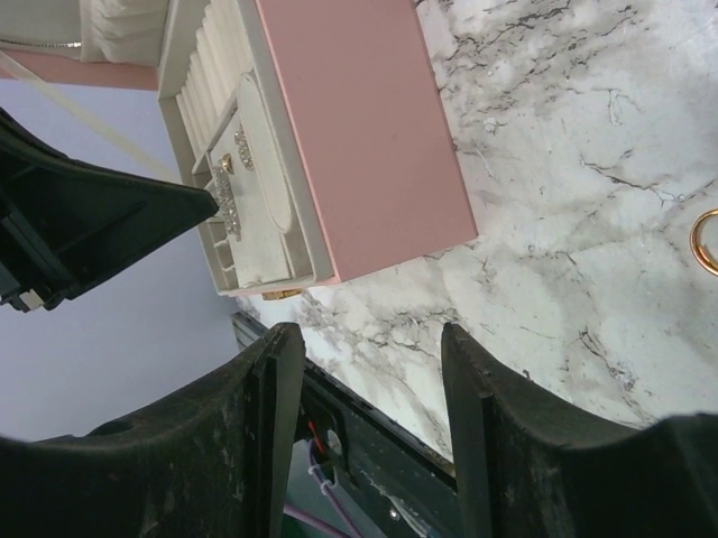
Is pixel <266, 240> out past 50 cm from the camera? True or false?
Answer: False.
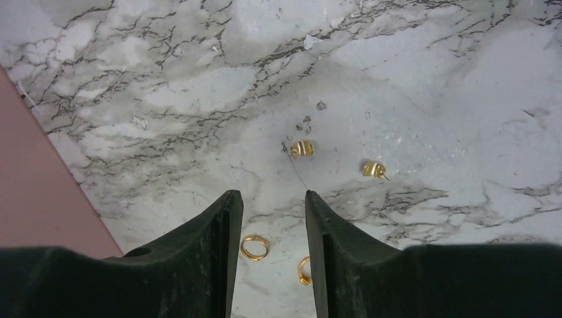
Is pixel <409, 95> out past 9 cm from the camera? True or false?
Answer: True.
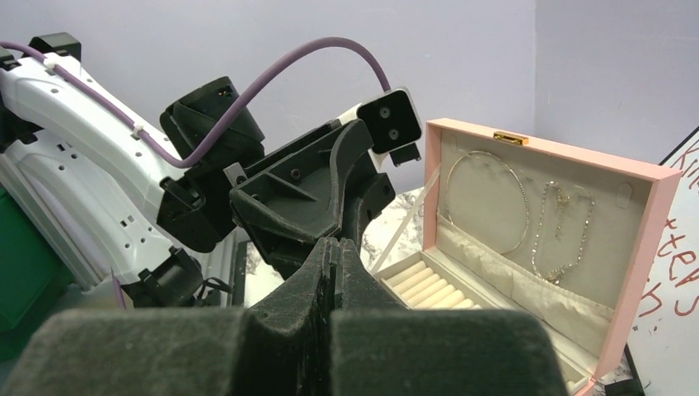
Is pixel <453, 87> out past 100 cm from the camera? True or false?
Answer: False.
